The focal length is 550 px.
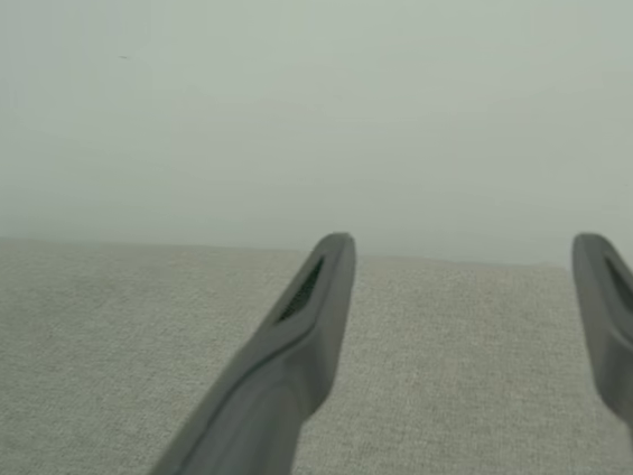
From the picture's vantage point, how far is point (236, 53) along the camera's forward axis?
65.8 cm

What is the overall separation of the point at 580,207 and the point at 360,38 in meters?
0.31

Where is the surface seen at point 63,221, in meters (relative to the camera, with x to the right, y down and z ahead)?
(-0.340, -0.024, 0.853)

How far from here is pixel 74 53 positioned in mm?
736

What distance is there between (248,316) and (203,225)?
368mm

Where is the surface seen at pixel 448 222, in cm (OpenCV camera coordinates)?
(15.7, -1.8, 64.4)

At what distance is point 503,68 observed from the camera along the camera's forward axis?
1.811ft

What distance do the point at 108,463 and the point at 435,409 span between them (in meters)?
0.17

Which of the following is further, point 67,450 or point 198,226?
point 198,226

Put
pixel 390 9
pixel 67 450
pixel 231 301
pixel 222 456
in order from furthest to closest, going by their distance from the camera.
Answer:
1. pixel 390 9
2. pixel 231 301
3. pixel 67 450
4. pixel 222 456

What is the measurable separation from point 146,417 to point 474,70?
1.458ft

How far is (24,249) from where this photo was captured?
0.62 meters

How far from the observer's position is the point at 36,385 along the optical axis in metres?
0.38

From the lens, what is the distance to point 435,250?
2.181 feet

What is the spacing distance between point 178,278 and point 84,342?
0.333ft

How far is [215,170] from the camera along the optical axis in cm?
73.0

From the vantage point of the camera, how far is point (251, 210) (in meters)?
0.73

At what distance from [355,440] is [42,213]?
702 millimetres

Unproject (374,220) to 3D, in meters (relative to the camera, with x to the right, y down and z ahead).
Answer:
(0.071, -0.022, 0.678)

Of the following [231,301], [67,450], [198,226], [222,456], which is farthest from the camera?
[198,226]

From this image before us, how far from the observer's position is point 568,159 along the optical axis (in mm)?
563

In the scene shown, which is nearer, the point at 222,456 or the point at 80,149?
the point at 222,456

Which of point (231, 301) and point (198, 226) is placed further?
point (198, 226)
